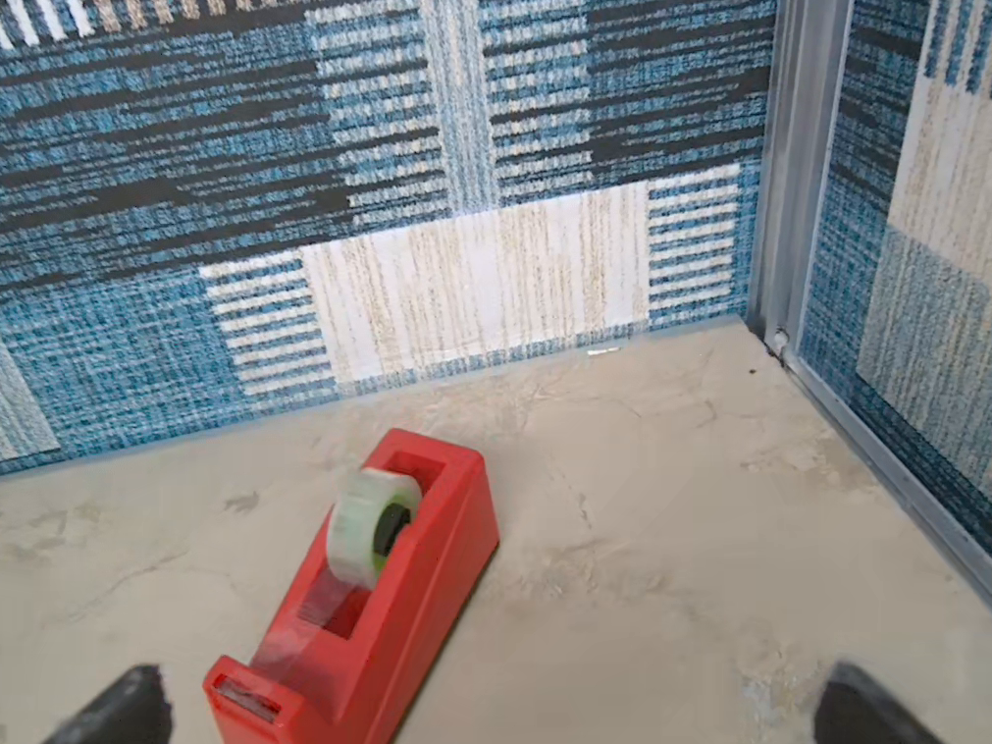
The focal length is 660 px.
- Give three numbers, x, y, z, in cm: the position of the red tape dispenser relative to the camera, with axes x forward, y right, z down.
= [24.9, -6.8, 13.0]
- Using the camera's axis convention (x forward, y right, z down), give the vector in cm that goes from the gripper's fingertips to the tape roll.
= [20.5, -5.3, 2.0]
